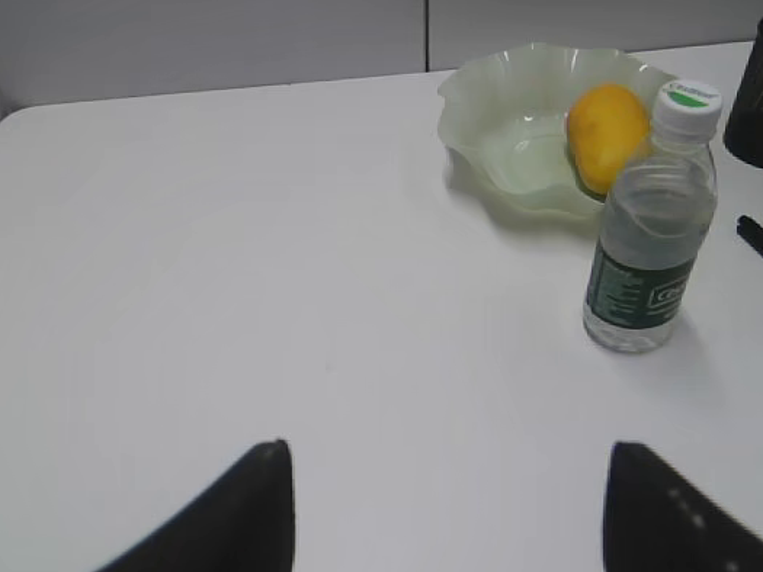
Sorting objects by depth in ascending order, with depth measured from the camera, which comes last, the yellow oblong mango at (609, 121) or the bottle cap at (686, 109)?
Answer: the yellow oblong mango
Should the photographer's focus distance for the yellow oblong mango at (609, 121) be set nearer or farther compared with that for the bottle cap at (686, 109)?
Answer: farther
